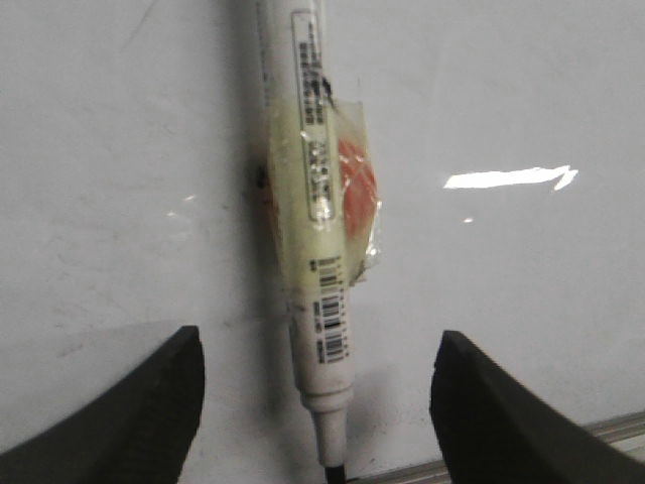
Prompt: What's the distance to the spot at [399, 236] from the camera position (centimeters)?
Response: Looks like 14.1 centimeters.

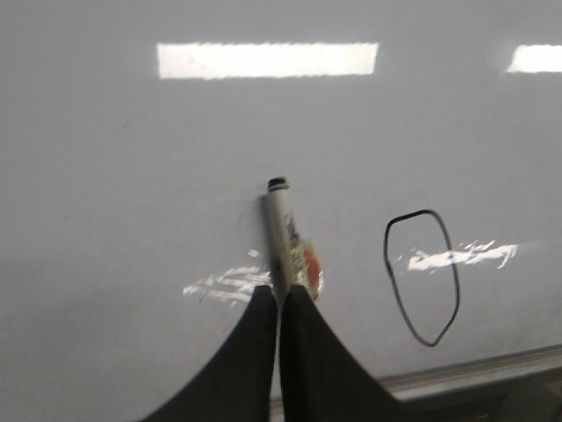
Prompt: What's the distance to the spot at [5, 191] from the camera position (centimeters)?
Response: Looks like 27.0 centimeters.

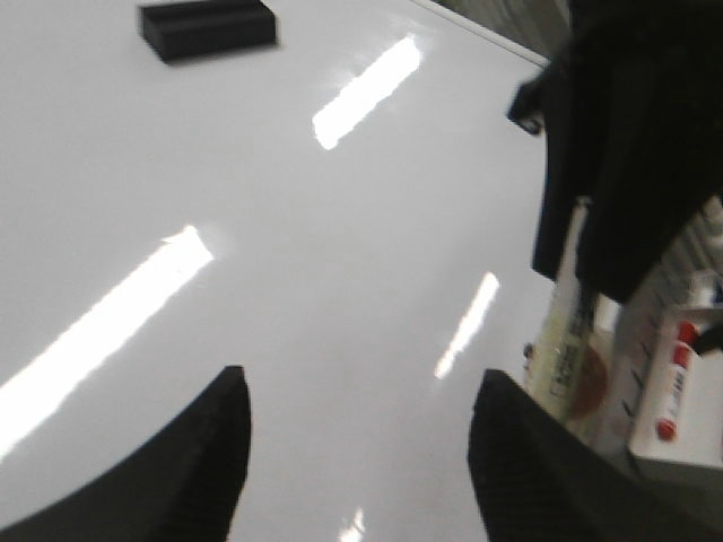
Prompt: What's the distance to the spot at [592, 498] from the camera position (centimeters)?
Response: Looks like 7.1 centimeters.

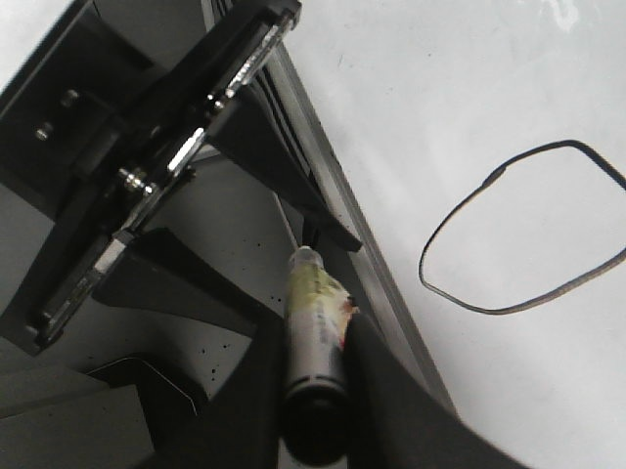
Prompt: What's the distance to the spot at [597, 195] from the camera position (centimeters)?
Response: Looks like 19.7 centimeters.

